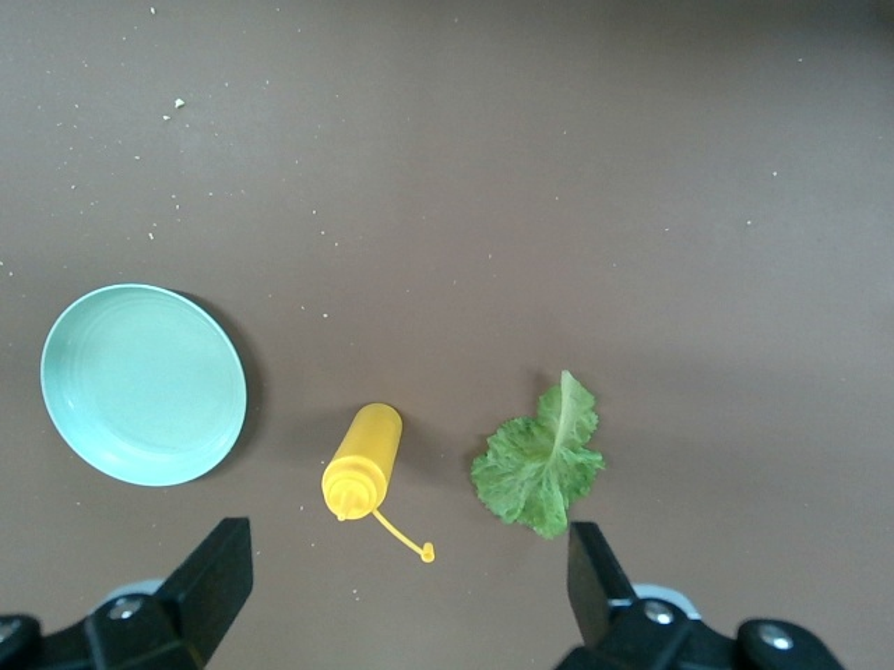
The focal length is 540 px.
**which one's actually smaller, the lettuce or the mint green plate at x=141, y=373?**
The lettuce

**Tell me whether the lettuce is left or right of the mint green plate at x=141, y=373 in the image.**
Right

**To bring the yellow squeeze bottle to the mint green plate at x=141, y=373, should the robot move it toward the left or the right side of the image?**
Left

